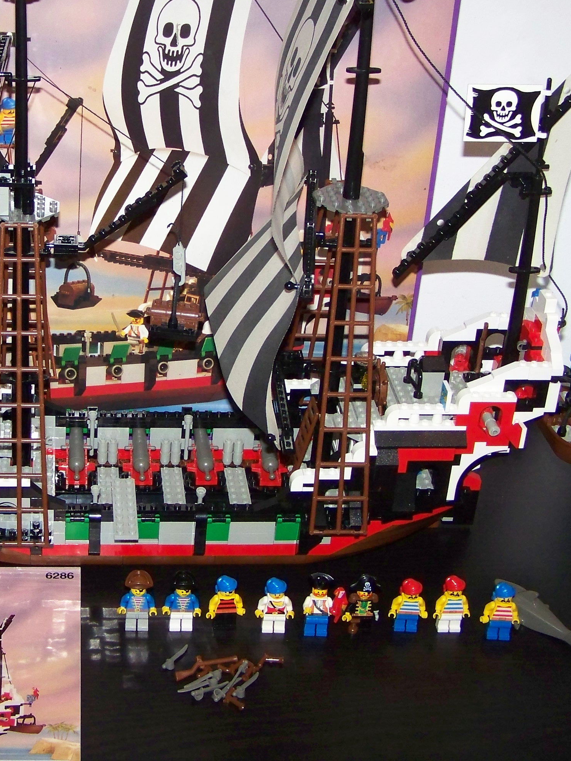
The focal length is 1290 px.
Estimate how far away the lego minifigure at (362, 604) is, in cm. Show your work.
Endpoints: (368, 574), (350, 634)
Real span: about 4.1 cm
Span in the image = sqrt((368 - 350)^2 + (634 - 574)^2) = 63 px
Depth = focal length * real span / span in the image = 1290 * 4.1 / 63 = 84.0 cm
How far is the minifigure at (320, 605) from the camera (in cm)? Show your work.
Endpoints: (319, 572), (316, 636)
Real span: about 4.2 cm
Span in the image = sqrt((319 - 316)^2 + (636 - 572)^2) = 64 px
Depth = focal length * real span / span in the image = 1290 * 4.2 / 64 = 84.7 cm
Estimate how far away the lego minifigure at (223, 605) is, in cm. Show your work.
Endpoints: (225, 575), (225, 628)
Real span: about 3.6 cm
Span in the image = 628 - 575 = 53 px
Depth = focal length * real span / span in the image = 1290 * 3.6 / 53 = 87.6 cm
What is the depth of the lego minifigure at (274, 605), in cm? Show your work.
Endpoints: (275, 577), (275, 633)
Real span: about 3.8 cm
Span in the image = 633 - 577 = 56 px
Depth = focal length * real span / span in the image = 1290 * 3.8 / 56 = 87.5 cm
